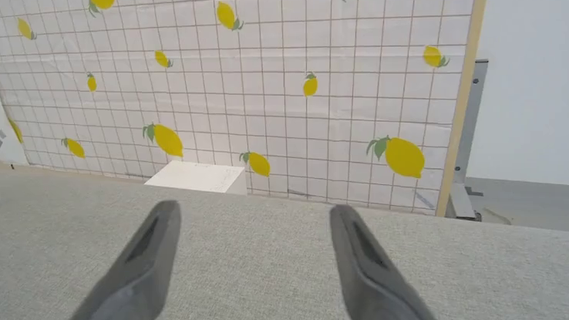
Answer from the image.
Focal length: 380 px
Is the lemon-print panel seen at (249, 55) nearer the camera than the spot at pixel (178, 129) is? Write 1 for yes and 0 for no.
1
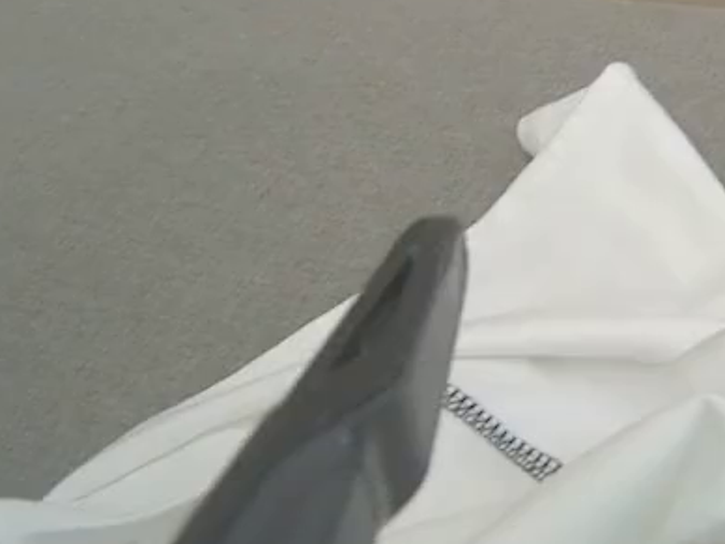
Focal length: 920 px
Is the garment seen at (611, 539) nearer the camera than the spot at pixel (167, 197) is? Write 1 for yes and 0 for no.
1
